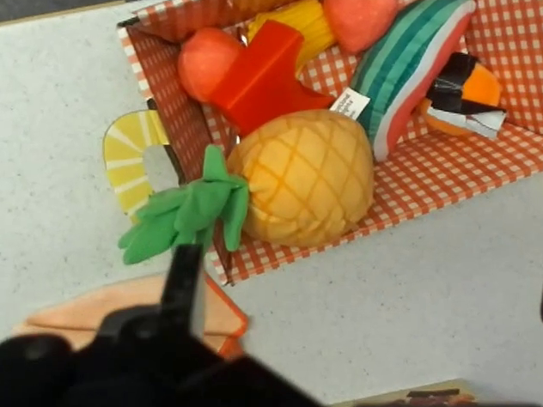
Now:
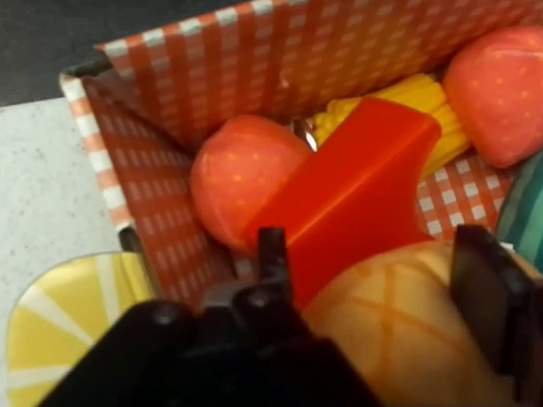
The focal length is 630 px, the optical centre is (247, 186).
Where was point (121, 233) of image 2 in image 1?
[147, 101]
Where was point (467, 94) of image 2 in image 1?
[332, 15]
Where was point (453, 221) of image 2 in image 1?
[327, 82]
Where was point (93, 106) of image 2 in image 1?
[131, 40]
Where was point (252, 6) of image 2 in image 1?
out of view
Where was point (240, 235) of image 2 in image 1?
[205, 97]
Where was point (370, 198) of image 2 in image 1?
[269, 80]
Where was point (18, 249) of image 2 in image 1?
[79, 98]
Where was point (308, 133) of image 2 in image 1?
[243, 35]
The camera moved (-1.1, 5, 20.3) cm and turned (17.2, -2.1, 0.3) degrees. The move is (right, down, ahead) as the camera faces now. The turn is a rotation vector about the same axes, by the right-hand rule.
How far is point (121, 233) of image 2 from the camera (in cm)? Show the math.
Same point in image 1: (147, 101)
Lens distortion: small
Without the rotation = (147, 101) rotated by (-17.2, 2.1, -0.3) degrees = (170, 292)
Disparity in y = 292 − 233 = 59 px
Pixels from centre = 292 − 186 = 106 px
Depth = (focal length × move down − pixels from centre × move ahead) / disparity = (630 × 5 − 106 × 20.3) / 59 = (3150 − 2151.8) / 59 = 998.2 / 59 = 16.9 cm
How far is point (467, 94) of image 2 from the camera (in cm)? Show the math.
Same point in image 1: (332, 15)
Lens distortion: small
Without the rotation = (332, 15) rotated by (-17.2, 2.1, -0.3) degrees = (352, 207)
Disparity in x = 352 − 467 = -115 px
Pixels from centre = 352 − 247 = 105 px
Depth = (focal length × move right − pixels from centre × move ahead) / disparity = (630 × (-1.1) − 105 × 20.3) / (-115) = (-693 − 2131.5) / (-115) = -2824.5 / (-115) = 24.6 cm
